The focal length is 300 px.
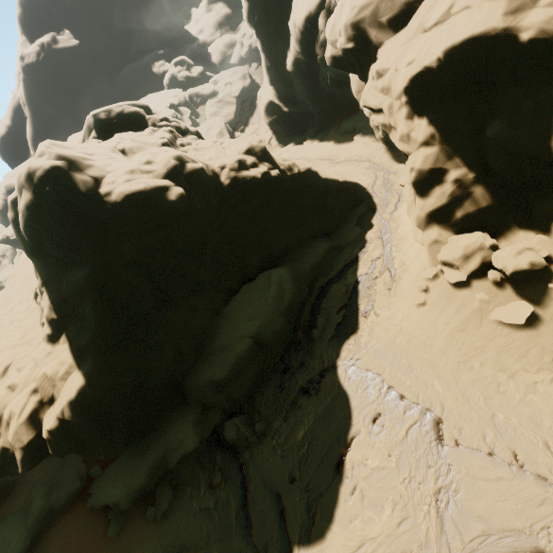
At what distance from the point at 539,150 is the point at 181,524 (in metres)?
16.7

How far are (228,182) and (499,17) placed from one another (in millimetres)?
10477

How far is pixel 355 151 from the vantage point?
85.4 feet

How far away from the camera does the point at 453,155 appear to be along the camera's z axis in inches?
414

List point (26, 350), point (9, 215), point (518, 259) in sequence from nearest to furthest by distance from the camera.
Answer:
1. point (518, 259)
2. point (9, 215)
3. point (26, 350)

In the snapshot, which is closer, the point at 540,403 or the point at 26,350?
the point at 540,403

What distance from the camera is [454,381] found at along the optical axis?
9.25 m

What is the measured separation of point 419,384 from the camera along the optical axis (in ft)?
31.9

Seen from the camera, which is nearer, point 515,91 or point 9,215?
point 515,91

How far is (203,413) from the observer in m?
12.6

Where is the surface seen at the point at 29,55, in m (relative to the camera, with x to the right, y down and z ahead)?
(-52.49, -47.03, 63.83)

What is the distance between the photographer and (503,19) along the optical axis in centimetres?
884

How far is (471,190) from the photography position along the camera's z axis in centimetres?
1031

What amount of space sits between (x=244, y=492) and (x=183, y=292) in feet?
28.2

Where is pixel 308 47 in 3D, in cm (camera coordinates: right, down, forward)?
(284, -2029, 2667)

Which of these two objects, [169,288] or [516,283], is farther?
[169,288]

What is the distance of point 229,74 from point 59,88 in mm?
38851

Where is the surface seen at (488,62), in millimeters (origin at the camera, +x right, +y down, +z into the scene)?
(6612, -6677, 9415)

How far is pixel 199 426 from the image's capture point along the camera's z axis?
1217 centimetres

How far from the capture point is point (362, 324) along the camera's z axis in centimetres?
1250

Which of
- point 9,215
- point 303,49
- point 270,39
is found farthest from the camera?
point 270,39

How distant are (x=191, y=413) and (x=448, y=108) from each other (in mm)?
15230

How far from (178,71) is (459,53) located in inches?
2561
